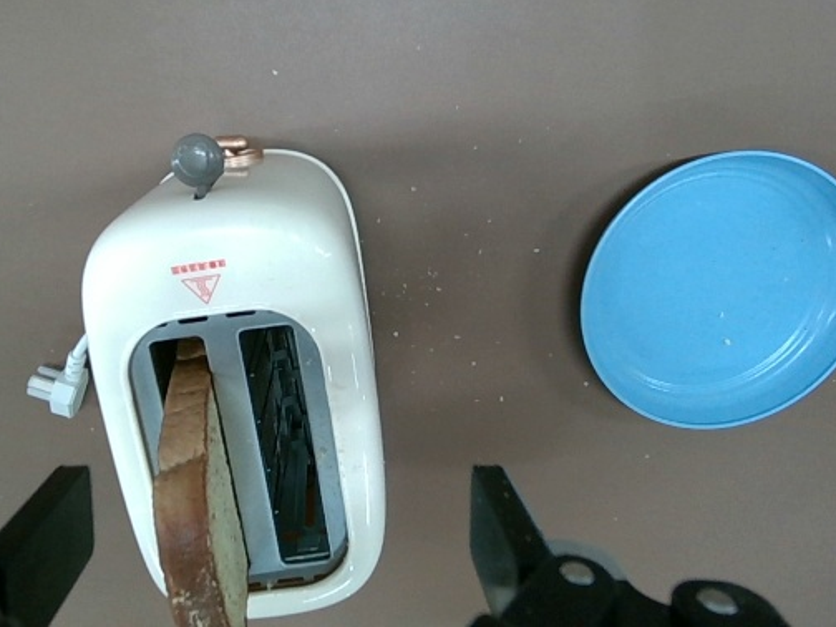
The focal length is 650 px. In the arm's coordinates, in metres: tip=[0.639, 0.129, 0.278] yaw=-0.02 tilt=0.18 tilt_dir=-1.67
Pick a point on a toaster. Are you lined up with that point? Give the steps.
Toaster: at (286, 262)
Spot straight below the gripper: (304, 300)
Offset right in the image ≈ -0.007 m
Offset up in the image ≈ 0.018 m
Image right, in the arm's axes = (cos(yaw), sin(yaw)) = (cos(-0.02), sin(-0.02)) = (1.000, -0.020)
Image up, in the arm's axes = (-sin(yaw), cos(yaw)) = (0.020, 1.000)
Move = offset right * image right + offset up * image up = -0.007 * (1.000, -0.020) + 0.018 * (0.020, 1.000) = (-0.007, 0.018) m
Target = tip + move = (0.639, 0.129) + (-0.007, 0.018) = (0.632, 0.147) m
Distance to move = sqrt((-0.007)^2 + 0.018^2) = 0.019 m
Lined up (within 0.02 m)? 0.019 < 0.02, so yes
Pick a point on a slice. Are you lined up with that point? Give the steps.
Slice: at (198, 495)
Spot straight below the gripper: (304, 300)
Offset right in the image ≈ -0.039 m
Offset up in the image ≈ -0.054 m
Image right, in the arm's axes = (cos(yaw), sin(yaw)) = (cos(-0.02), sin(-0.02)) = (1.000, -0.020)
Image up, in the arm's axes = (-sin(yaw), cos(yaw)) = (0.020, 1.000)
Move = offset right * image right + offset up * image up = -0.039 * (1.000, -0.020) + (-0.054) * (0.020, 1.000) = (-0.040, -0.053) m
Target = tip + move = (0.639, 0.129) + (-0.040, -0.053) = (0.599, 0.076) m
Distance to move = sqrt((-0.040)^2 + (-0.053)^2) = 0.066 m
Lined up (within 0.02 m)? 0.066 >= 0.02, so no
